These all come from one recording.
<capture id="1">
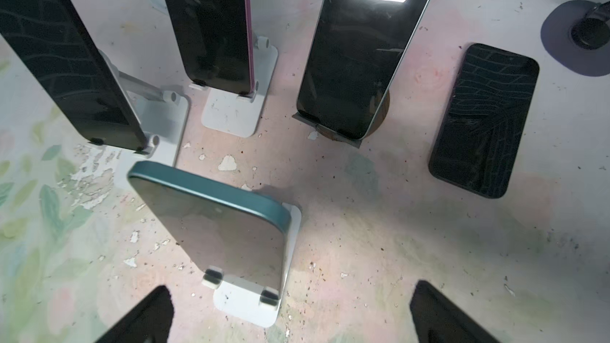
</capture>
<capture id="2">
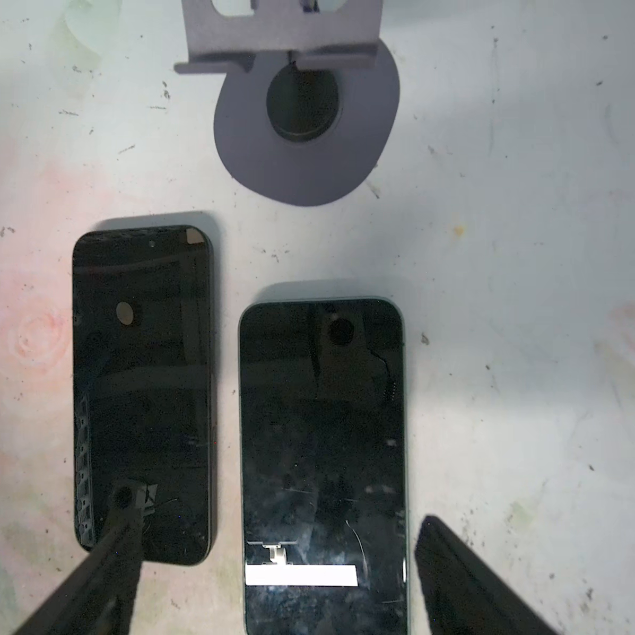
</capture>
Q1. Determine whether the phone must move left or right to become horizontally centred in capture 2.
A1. Right.

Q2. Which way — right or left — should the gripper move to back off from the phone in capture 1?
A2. Left.

